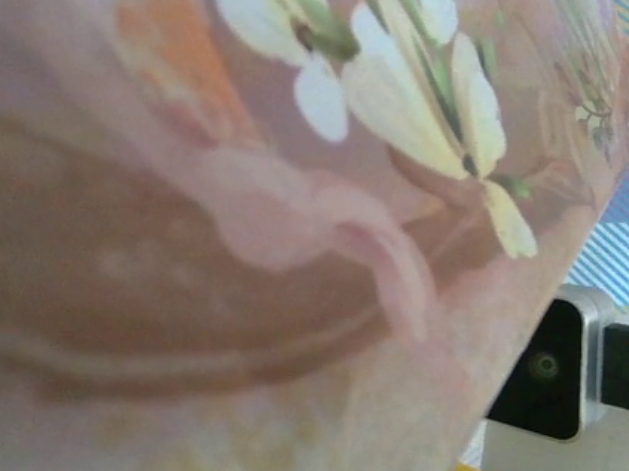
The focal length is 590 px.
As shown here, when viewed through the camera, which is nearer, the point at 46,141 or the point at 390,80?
the point at 46,141

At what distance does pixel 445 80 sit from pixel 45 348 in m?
0.059

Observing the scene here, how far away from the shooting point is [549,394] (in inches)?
6.46

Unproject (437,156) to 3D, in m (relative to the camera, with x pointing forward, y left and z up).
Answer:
(0.074, -0.016, 0.010)

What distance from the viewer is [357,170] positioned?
0.063m

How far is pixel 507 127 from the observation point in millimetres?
88

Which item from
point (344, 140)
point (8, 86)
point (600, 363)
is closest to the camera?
point (8, 86)

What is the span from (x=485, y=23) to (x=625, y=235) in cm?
61.0

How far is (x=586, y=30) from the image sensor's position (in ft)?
0.376

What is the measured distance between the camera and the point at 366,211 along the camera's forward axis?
6.3cm

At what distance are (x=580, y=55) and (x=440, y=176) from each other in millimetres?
57

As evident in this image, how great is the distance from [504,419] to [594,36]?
0.112 m

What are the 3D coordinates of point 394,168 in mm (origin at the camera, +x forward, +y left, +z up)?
(67, -9, 8)

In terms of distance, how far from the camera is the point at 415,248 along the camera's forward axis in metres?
0.069

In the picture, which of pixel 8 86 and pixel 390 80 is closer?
pixel 8 86

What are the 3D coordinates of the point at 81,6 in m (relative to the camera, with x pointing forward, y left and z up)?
(0.042, 0.017, 0.016)

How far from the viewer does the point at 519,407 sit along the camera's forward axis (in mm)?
171

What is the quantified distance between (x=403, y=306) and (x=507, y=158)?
0.035 metres

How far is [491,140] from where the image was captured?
8.5 cm

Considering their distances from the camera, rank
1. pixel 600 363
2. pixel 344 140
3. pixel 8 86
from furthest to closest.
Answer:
pixel 600 363, pixel 344 140, pixel 8 86

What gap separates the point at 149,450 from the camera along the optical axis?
44 millimetres

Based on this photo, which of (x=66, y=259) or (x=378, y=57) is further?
(x=378, y=57)
